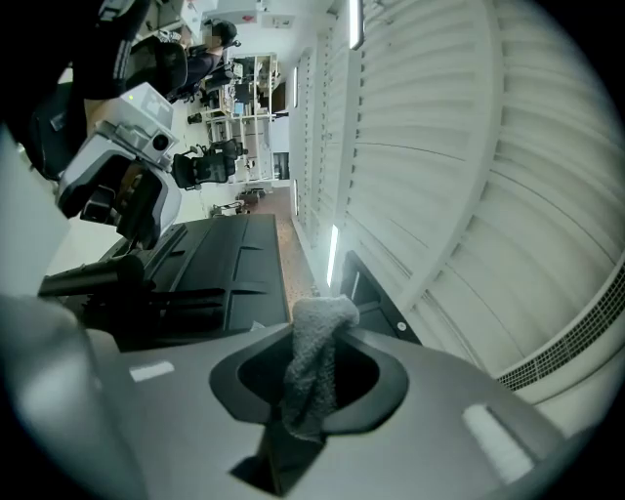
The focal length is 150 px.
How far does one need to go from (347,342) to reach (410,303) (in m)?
1.499

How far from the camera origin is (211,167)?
200.6cm

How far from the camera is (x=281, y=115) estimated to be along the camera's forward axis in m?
3.903

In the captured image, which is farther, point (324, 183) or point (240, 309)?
point (324, 183)

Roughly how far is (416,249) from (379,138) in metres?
1.302

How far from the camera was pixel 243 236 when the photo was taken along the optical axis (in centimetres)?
43.3

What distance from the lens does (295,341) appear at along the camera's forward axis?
0.089m

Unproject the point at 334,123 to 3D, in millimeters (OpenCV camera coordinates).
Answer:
(402, -2381, 2264)

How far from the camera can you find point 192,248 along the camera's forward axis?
1.168ft

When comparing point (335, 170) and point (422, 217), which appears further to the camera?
point (335, 170)

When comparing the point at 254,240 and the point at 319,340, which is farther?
the point at 254,240

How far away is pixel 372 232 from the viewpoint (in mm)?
1853

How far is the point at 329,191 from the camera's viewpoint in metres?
3.052

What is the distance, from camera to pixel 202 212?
3.064 m

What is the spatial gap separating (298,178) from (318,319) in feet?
17.859

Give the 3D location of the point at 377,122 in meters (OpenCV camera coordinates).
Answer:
(0.746, -1.480, 1.316)

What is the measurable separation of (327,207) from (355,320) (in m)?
3.381

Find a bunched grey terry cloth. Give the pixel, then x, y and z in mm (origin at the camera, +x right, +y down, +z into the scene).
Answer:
[312,362], at (0, 76, 85)
